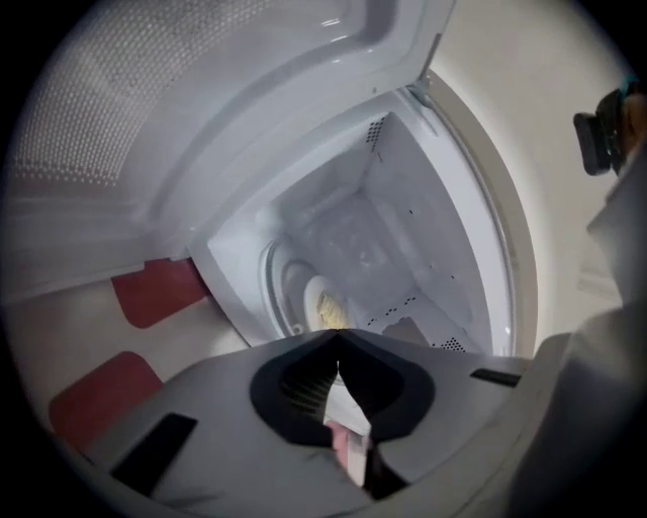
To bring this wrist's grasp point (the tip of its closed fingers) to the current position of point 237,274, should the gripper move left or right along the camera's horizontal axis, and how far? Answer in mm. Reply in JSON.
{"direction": "left", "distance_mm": 87}

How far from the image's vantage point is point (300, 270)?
0.763 feet

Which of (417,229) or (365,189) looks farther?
(365,189)

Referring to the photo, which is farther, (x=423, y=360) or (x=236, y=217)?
(x=236, y=217)

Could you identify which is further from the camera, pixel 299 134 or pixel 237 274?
pixel 237 274

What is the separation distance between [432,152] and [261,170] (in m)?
0.11

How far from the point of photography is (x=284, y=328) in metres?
0.13

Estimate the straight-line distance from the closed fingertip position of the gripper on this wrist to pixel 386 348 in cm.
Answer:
4.4

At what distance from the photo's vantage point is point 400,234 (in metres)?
0.30

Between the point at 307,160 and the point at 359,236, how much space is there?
27.1 centimetres

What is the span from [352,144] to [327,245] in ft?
0.88

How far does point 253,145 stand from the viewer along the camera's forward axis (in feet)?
0.21

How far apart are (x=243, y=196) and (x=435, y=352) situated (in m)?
0.15

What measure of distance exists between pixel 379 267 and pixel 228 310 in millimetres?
320

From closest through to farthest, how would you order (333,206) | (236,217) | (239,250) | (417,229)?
(236,217), (239,250), (417,229), (333,206)

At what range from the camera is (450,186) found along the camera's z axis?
3.32 inches

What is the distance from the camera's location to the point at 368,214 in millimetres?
339

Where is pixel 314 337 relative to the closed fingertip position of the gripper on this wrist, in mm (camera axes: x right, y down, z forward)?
(-17, -1, -18)

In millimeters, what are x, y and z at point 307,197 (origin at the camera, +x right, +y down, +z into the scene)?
(-36, -100, 247)

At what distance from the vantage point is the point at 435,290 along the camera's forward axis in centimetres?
25.8

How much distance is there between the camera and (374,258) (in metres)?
0.35

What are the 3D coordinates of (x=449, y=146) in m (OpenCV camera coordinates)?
(0.086, -0.079, 0.078)

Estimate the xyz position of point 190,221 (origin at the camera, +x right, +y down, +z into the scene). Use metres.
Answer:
(-0.090, -0.023, 0.078)

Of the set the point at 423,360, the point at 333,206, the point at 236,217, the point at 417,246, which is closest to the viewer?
the point at 423,360

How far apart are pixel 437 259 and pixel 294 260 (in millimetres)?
220

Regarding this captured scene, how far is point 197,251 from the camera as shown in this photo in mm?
104

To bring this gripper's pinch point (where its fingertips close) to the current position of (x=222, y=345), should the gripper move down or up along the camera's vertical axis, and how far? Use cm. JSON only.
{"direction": "down", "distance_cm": 2.7}
